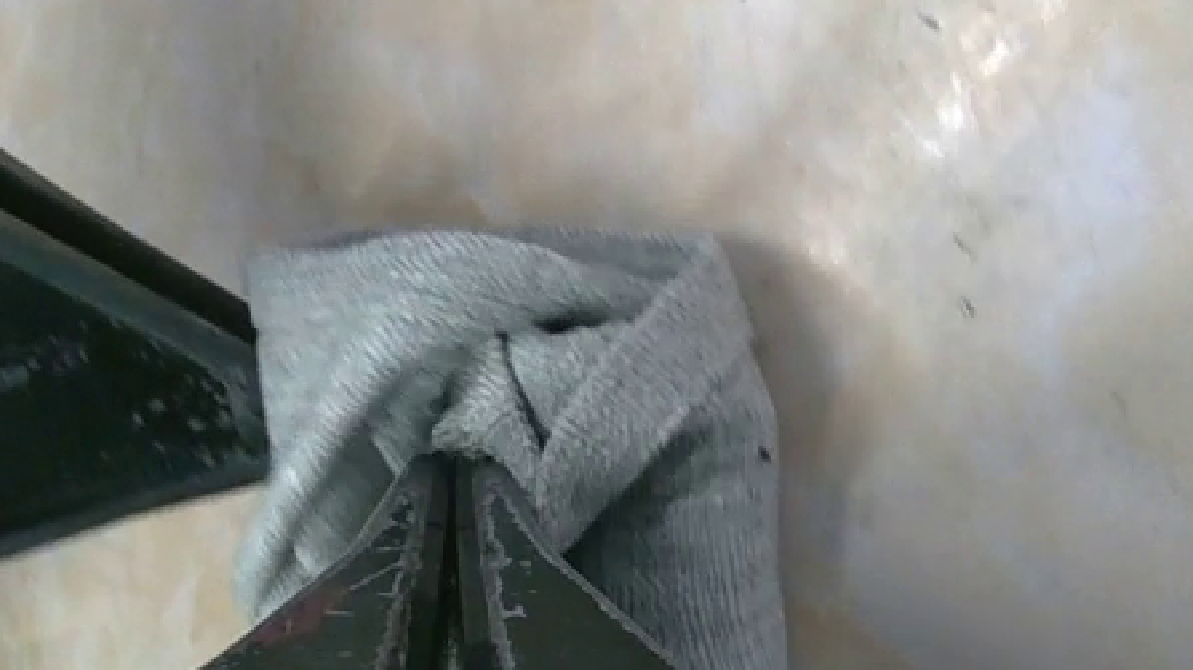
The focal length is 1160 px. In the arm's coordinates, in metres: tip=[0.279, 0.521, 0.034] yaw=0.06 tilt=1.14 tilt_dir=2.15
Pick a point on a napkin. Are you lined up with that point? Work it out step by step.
Napkin: at (636, 388)
Where the gripper would land if lowered vertically: (529, 467)
Gap right in the image ≈ 0.032 m
Gap up in the image ≈ 0.011 m
Image right, in the arm's axes = (cos(yaw), sin(yaw)) = (cos(0.06), sin(0.06)) = (0.998, 0.060)
Image up, in the arm's axes = (-sin(yaw), cos(yaw)) = (-0.060, 0.998)
Move = gap right · image right + gap up · image up = 0.032 · (0.998, 0.060) + 0.011 · (-0.060, 0.998) = (0.031, 0.013) m
Target = tip + move = (0.279, 0.521) + (0.031, 0.013) = (0.310, 0.534) m
Distance to move = √(0.031² + 0.013²) = 0.034 m
Lined up (within 0.02 m)? 0.034 ≥ 0.02, so no
